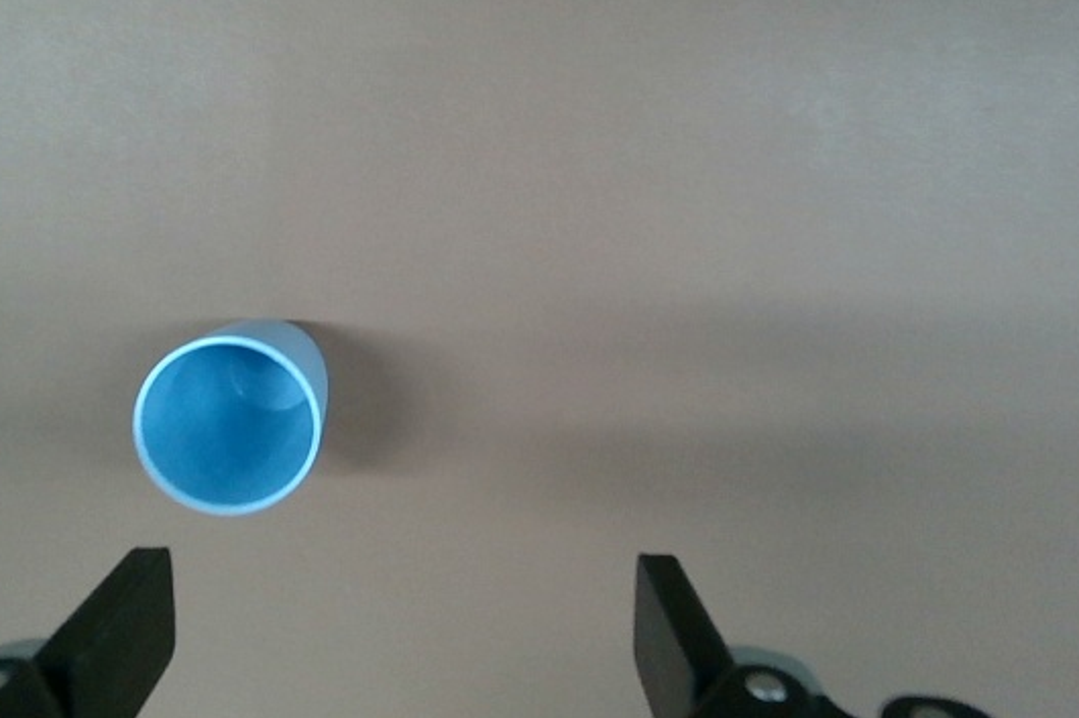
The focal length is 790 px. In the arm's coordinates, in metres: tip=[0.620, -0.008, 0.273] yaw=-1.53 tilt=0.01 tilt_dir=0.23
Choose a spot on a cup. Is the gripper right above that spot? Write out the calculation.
Cup: at (229, 411)
Where the gripper would land: (439, 338)
Gap right in the picture ≈ -0.112 m
Gap up in the picture ≈ -0.034 m
Picture right, in the arm's axes = (cos(yaw), sin(yaw)) = (cos(-1.53), sin(-1.53)) = (0.041, -0.999)
Picture up, in the arm's axes = (-sin(yaw), cos(yaw)) = (0.999, 0.041)
Move = gap right × picture right + gap up × picture up = -0.112 × (0.041, -0.999) + (-0.034) × (0.999, 0.041) = (-0.039, 0.110) m
New position = tip + move = (0.620, -0.008) + (-0.039, 0.110) = (0.581, 0.102) m
Distance to move = √((-0.039)² + 0.110²) = 0.117 m
Lined up (within 0.02 m)? 0.117 ≥ 0.02, so no
